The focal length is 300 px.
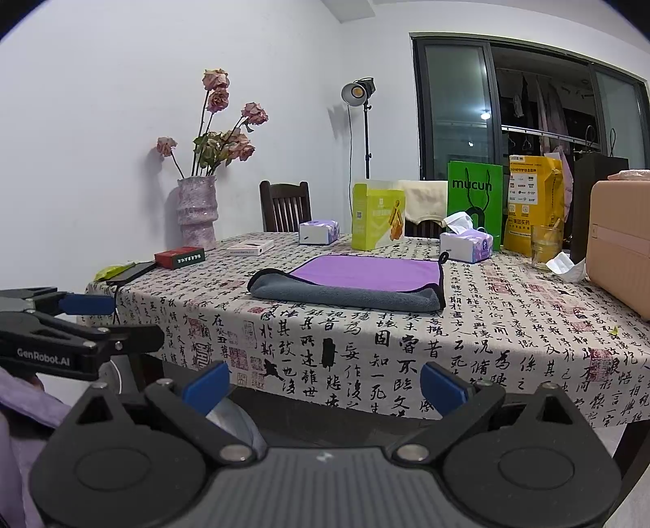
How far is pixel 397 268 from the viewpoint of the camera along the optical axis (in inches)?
23.88

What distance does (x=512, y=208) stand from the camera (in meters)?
0.774

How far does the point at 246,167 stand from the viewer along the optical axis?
3.948 feet

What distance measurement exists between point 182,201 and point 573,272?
3.455 feet

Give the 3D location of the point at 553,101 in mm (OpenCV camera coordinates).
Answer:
(2575, -2168, 2179)

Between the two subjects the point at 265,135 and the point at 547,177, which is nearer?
the point at 547,177

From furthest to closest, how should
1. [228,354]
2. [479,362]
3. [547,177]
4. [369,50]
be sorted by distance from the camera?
[369,50] → [547,177] → [228,354] → [479,362]

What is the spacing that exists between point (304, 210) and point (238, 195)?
528mm

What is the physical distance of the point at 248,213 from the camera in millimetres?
1267

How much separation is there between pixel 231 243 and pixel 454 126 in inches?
80.37

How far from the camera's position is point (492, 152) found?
6.301ft

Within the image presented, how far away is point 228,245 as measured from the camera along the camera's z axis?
0.980m

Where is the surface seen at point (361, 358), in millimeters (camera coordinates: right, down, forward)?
(41, 80, 359)

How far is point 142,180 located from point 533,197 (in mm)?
1158

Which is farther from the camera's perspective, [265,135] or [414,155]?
[414,155]

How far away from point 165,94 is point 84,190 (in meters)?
0.422

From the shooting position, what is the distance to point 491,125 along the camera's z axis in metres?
1.839

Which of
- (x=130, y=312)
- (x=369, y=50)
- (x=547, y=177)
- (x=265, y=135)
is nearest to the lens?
(x=130, y=312)

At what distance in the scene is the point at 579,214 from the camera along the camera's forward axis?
0.639m

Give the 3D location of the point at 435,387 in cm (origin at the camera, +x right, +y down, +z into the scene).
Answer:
(4.2, 3.7, 10.8)

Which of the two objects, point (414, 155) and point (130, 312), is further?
point (414, 155)

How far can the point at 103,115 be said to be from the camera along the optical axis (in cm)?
54.7

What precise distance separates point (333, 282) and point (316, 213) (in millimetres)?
1423
